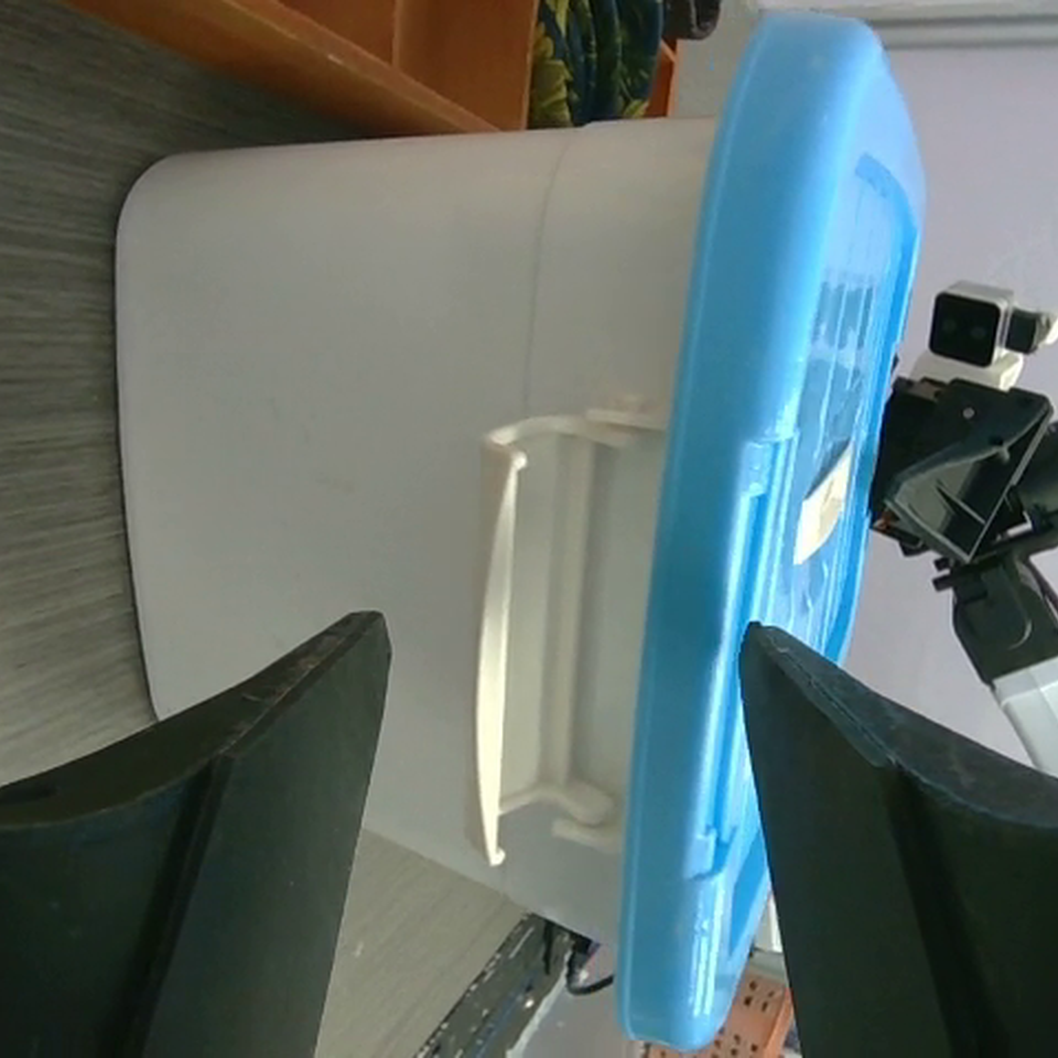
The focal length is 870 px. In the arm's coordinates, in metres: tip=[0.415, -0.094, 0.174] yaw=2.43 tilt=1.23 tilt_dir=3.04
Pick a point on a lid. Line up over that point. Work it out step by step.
Lid: at (810, 210)
Spot straight below the gripper: (496, 618)
Gap right in the picture ≈ 0.026 m
Gap up in the picture ≈ 0.070 m
Picture right, in the arm's axes = (cos(yaw), sin(yaw)) = (cos(2.43), sin(2.43)) = (-0.757, 0.653)
Picture up, in the arm's axes = (-sin(yaw), cos(yaw)) = (-0.653, -0.757)
Move = gap right * picture right + gap up * picture up = 0.026 * (-0.757, 0.653) + 0.070 * (-0.653, -0.757) = (-0.065, -0.036) m
Target = tip + move = (0.415, -0.094) + (-0.065, -0.036) = (0.350, -0.130) m
Distance to move = sqrt((-0.065)^2 + (-0.036)^2) = 0.074 m
Already lined up (within 0.02 m)? 0.074 >= 0.02, so no
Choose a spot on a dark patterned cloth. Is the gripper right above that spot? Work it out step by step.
Dark patterned cloth: at (596, 45)
Spot straight below the gripper: (496, 618)
Gap right in the picture ≈ 0.256 m
Gap up in the picture ≈ 0.150 m
Picture right, in the arm's axes = (cos(yaw), sin(yaw)) = (cos(2.43), sin(2.43)) = (-0.757, 0.653)
Picture up, in the arm's axes = (-sin(yaw), cos(yaw)) = (-0.653, -0.757)
Move = gap right * picture right + gap up * picture up = 0.256 * (-0.757, 0.653) + 0.150 * (-0.653, -0.757) = (-0.292, 0.054) m
Target = tip + move = (0.415, -0.094) + (-0.292, 0.054) = (0.123, -0.040) m
Distance to move = sqrt((-0.292)^2 + 0.054^2) = 0.297 m
Lined up (within 0.02 m)? 0.297 >= 0.02, so no
